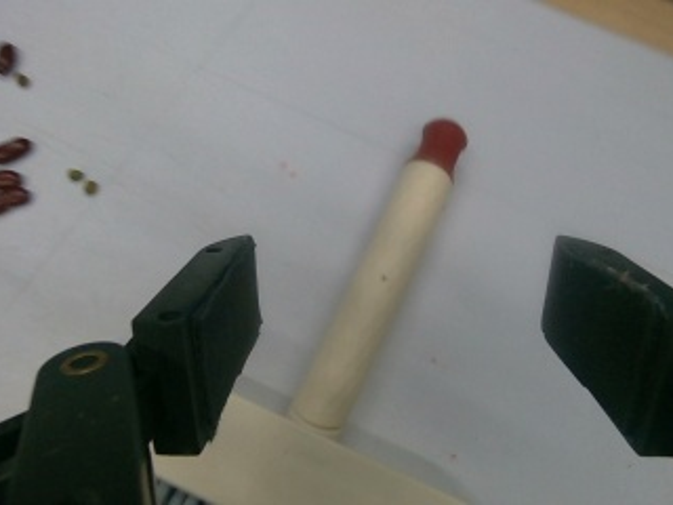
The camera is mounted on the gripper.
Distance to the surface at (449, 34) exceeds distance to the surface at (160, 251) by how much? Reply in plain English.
68 mm, approximately.
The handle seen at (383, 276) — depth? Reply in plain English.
Around 186 mm.
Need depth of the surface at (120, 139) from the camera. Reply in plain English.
It's about 206 mm away.
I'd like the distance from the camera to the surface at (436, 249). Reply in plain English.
It's about 203 mm away.
